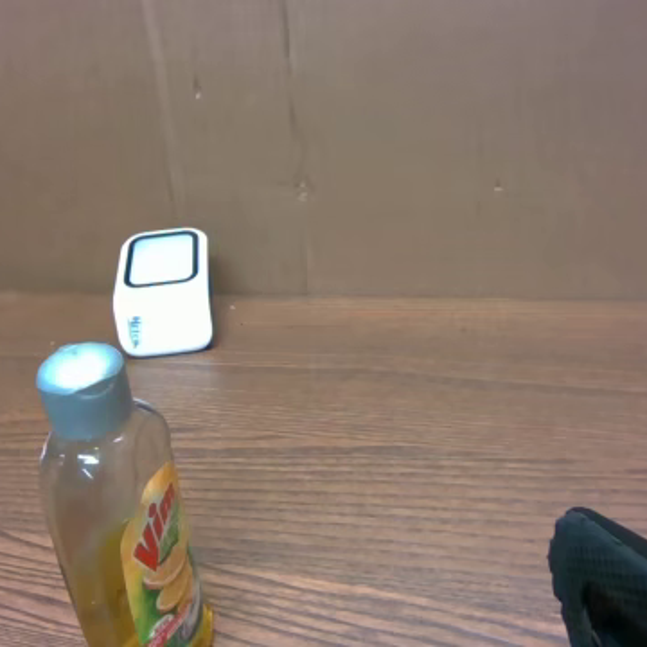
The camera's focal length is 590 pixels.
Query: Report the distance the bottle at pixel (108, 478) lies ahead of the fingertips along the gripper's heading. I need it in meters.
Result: 0.097 meters.
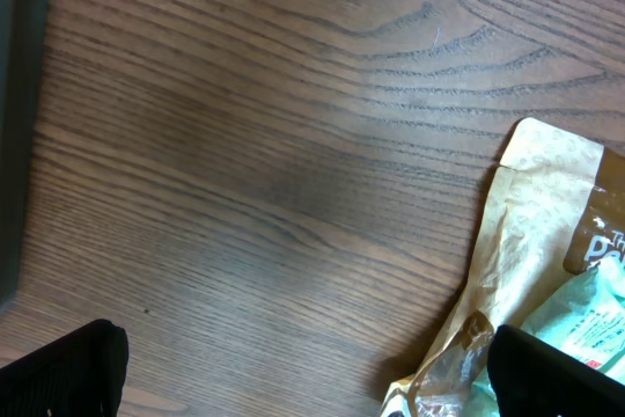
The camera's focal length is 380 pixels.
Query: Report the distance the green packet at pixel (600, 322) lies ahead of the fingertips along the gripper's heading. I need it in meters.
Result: 0.051 meters.
